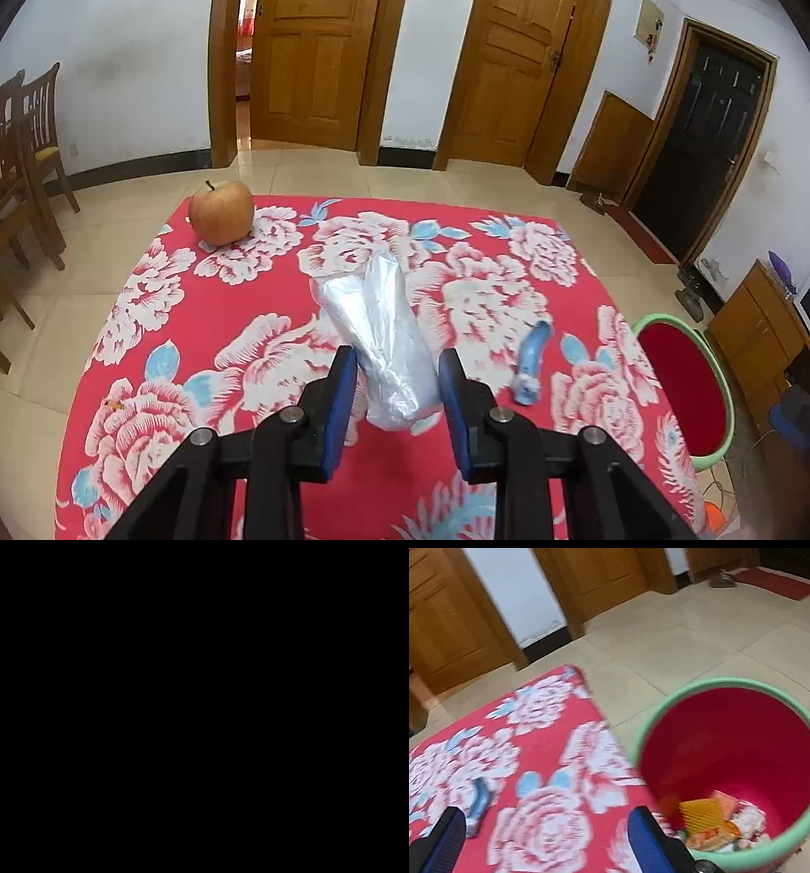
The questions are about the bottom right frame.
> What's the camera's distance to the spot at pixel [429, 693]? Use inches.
84.3
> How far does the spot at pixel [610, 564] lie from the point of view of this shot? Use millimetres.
2075
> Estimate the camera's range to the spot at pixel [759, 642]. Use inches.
52.9
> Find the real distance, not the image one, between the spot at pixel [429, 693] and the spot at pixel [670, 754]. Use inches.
94.5
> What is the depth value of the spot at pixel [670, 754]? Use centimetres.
40.4
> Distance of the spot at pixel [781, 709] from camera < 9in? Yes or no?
no
